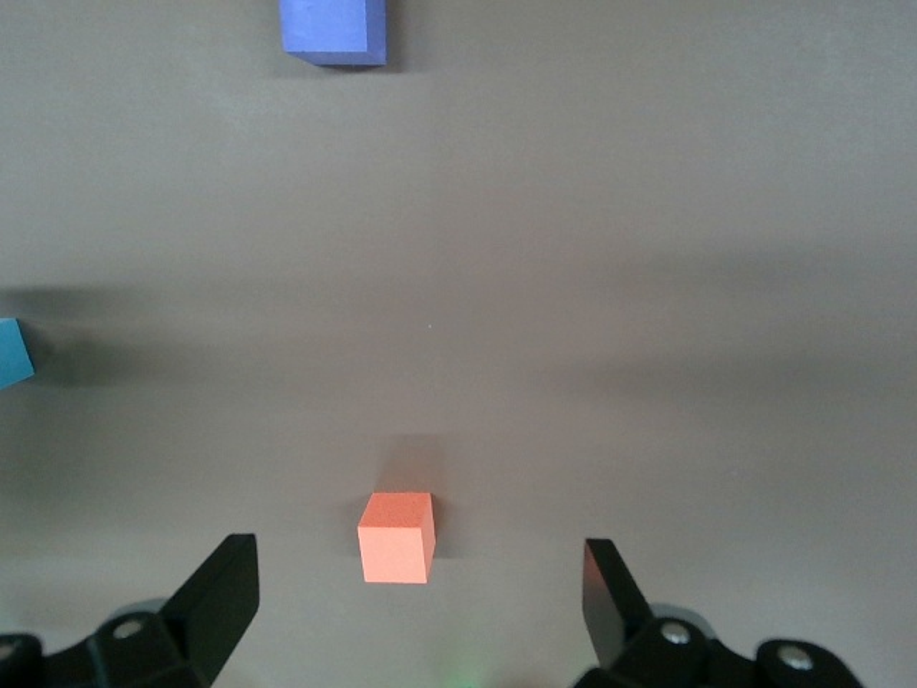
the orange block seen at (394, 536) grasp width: 77mm
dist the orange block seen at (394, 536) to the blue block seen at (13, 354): 403mm
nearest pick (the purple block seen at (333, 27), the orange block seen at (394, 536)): The purple block
